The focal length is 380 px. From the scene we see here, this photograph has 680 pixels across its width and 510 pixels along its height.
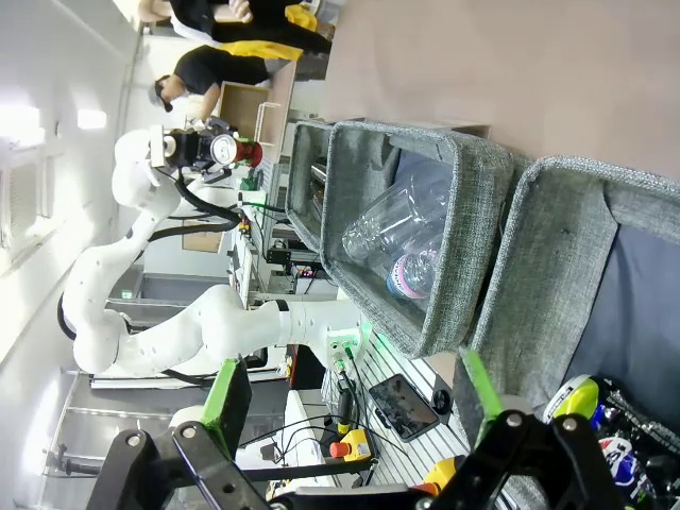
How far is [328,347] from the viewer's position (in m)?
0.954

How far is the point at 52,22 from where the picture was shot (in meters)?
1.911

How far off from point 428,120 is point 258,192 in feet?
6.216

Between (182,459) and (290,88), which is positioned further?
(290,88)

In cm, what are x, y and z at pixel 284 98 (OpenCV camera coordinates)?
(-33.9, -97.3, 214.0)

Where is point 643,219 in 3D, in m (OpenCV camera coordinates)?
(0.213, -0.030, 0.212)

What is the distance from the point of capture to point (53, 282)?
2.738 meters

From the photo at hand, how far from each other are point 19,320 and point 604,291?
10.258ft

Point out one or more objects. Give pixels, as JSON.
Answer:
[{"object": "dark can", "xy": [595, 420]}]

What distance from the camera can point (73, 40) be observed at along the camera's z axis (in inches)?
93.71

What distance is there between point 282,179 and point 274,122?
0.350 m

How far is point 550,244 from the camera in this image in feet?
0.878

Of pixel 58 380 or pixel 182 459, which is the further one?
pixel 58 380

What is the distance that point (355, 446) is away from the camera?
853mm

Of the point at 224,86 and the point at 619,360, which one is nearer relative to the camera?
the point at 619,360

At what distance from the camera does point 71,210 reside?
306.6cm

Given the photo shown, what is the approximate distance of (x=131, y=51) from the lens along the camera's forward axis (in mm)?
4123

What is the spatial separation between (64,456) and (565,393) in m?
0.705
